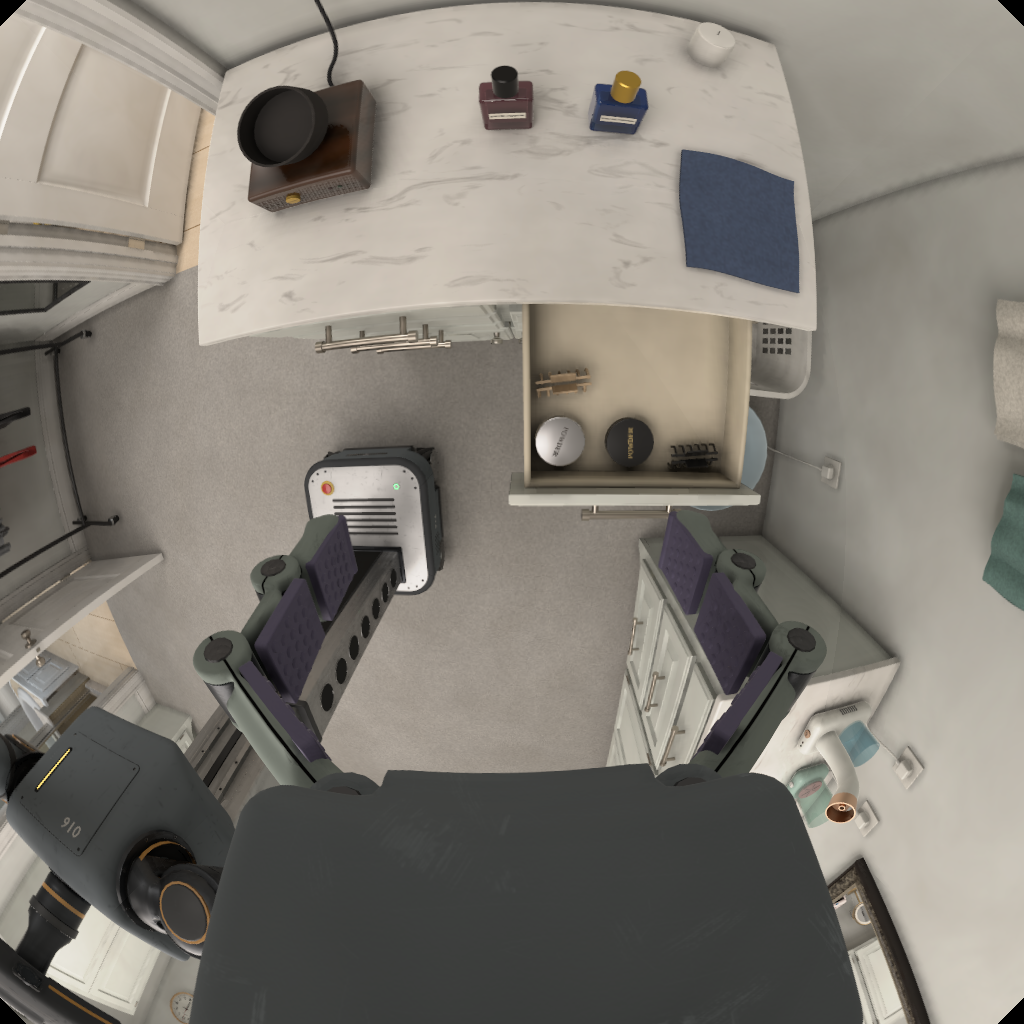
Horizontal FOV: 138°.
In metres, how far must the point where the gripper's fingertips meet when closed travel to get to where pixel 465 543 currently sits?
1.431

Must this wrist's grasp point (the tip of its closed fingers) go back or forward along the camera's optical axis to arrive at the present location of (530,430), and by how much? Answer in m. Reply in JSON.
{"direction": "forward", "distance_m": 0.410}

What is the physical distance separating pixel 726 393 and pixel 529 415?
0.311 meters

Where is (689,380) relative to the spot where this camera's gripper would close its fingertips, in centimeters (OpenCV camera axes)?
(26.4, -20.4, 43.2)

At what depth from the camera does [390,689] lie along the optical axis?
1.833 metres

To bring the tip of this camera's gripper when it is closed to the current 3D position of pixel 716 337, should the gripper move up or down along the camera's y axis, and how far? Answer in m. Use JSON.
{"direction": "up", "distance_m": 0.269}

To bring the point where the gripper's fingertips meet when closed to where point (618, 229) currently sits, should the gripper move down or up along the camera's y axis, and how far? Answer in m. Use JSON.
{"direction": "up", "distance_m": 0.323}

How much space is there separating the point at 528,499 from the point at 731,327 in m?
0.398

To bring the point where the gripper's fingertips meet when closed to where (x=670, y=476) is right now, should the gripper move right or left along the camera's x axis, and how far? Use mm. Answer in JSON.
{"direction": "right", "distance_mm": 234}

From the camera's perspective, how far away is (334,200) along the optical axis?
0.380 metres

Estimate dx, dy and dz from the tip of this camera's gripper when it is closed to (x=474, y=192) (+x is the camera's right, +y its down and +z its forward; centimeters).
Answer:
(-4.1, -36.5, 24.0)

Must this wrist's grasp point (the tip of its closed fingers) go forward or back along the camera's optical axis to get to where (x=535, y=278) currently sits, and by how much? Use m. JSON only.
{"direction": "forward", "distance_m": 0.275}

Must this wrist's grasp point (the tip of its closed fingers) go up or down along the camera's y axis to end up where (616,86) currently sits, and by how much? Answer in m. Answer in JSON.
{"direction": "up", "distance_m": 0.424}

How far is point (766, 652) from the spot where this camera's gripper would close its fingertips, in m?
0.086

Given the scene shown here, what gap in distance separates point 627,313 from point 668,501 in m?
0.272

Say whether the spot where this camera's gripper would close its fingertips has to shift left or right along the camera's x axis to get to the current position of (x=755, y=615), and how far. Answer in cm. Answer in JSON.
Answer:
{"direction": "right", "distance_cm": 6.2}

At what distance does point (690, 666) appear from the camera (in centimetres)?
93.5

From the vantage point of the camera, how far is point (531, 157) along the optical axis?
1.187 feet

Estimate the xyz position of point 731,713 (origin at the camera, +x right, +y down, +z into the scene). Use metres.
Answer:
(0.041, 0.038, 0.066)

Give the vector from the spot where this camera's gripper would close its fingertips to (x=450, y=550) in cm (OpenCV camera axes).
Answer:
(-22.8, 13.4, 142.9)
